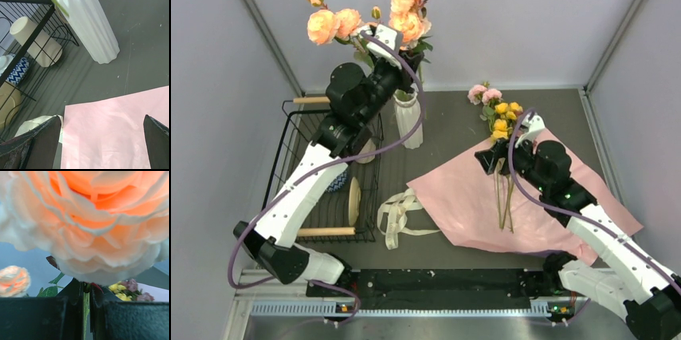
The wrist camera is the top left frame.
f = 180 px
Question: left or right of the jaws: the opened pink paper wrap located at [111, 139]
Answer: Right.

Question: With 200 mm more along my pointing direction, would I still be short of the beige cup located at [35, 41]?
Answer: Yep.

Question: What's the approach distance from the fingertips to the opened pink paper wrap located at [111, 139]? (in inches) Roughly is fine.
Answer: 4 in.

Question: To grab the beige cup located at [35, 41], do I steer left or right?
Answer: Left.

